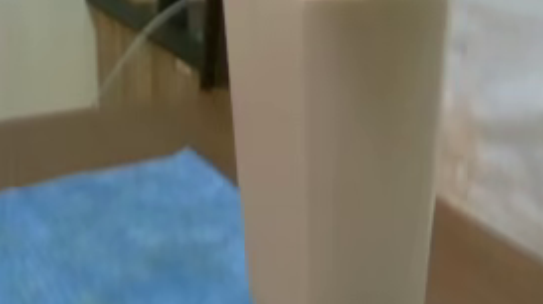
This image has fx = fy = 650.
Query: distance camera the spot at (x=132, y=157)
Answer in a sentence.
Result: The camera is separated from the spot at (x=132, y=157) by 773 mm.
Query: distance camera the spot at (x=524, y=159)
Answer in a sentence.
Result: The camera is separated from the spot at (x=524, y=159) by 612 mm.
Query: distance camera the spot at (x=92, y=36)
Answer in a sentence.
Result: The camera is separated from the spot at (x=92, y=36) by 1729 mm.
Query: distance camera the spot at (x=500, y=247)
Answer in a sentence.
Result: The camera is separated from the spot at (x=500, y=247) by 622 mm.
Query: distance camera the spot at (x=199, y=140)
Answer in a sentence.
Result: The camera is separated from the spot at (x=199, y=140) by 829 mm.
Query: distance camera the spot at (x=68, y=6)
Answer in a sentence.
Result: The camera is separated from the spot at (x=68, y=6) by 1669 mm.
